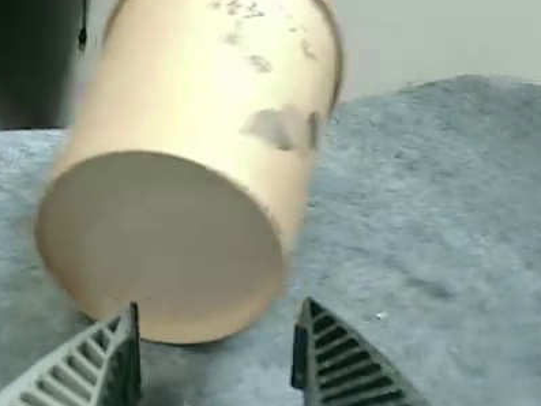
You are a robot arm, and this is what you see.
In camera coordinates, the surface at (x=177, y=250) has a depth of 117mm.
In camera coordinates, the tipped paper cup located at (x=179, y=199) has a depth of 110mm.
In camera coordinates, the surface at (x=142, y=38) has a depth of 129mm.
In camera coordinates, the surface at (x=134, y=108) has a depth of 113mm.
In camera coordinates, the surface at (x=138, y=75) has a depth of 120mm.
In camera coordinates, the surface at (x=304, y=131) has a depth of 131mm.
